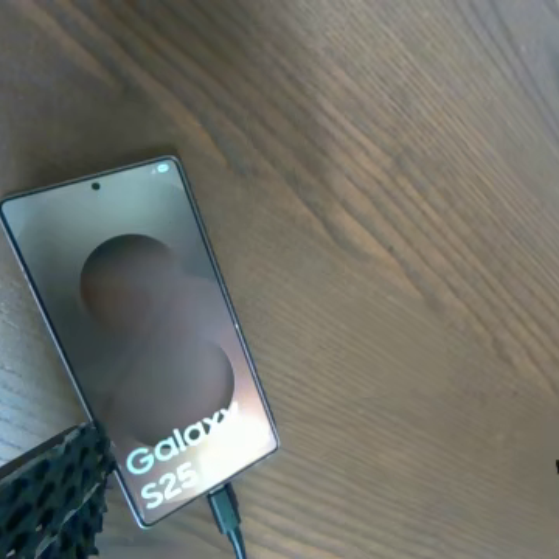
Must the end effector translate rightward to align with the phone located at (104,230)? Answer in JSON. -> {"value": false}
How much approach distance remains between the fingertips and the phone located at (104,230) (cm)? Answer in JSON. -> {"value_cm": 13.9}
